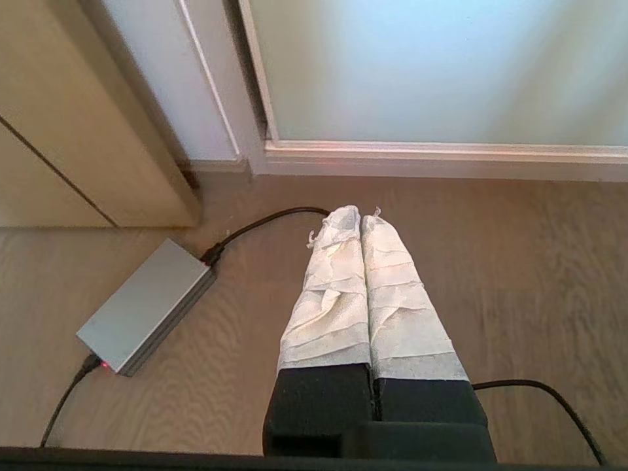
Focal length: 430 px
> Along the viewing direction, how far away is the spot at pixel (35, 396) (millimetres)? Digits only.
691
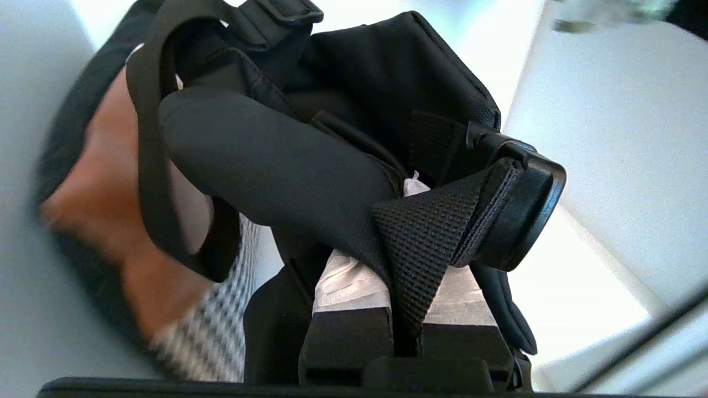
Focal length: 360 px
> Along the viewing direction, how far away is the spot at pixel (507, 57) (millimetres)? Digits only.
739
